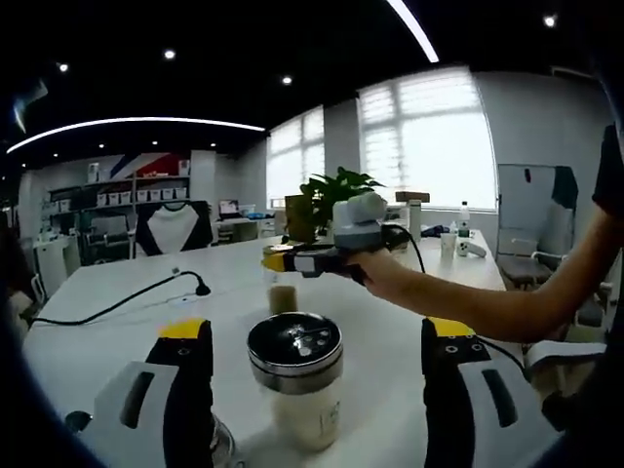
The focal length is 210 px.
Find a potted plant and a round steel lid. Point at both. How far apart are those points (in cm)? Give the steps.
Potted plant: at (324, 190), depth: about 89.8 cm
Round steel lid: at (293, 343), depth: about 9.3 cm
Gap in the image plane: about 24.4 cm
Depth gap = 89.8 - 9.3 = 80.5 cm
Distance = sqrt(gap in the image plane^2 + depth gap^2) = sqrt(24.4^2 + 80.5^2) = 84.1 cm
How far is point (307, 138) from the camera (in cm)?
330.3
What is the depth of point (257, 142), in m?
4.349
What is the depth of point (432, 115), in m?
1.852
